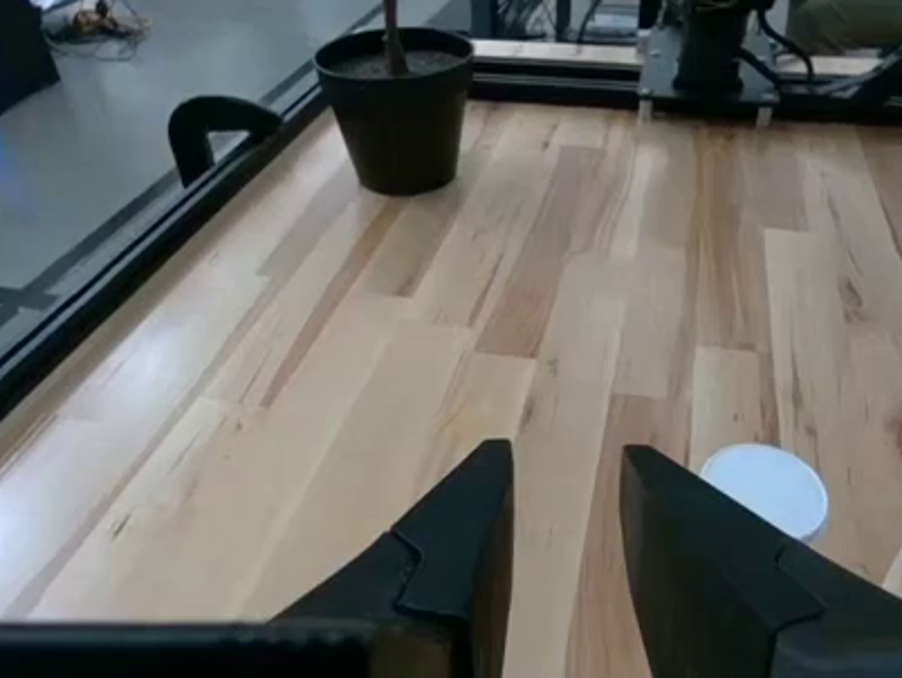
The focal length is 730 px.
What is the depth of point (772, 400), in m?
0.388
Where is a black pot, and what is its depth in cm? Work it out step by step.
Position in the image: (398, 113)
Opposite edges: (335, 112), (463, 112)
Size in pixels = 463 − 335 = 128 px
Real size ≈ 9.4 cm
Depth = focal length × real size / size in pixels = 730 × 9.4 / 128 = 53.6 cm
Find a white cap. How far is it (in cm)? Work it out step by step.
Position in the image: (757, 474)
Opposite edges: (720, 449), (825, 517)
Size in pixels = √((825 − 720)² + (517 − 449)²) = 125 px
Real size ≈ 4.3 cm
Depth = focal length × real size / size in pixels = 730 × 4.3 / 125 = 25.1 cm
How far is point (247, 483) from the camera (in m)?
0.352
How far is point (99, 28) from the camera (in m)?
3.569
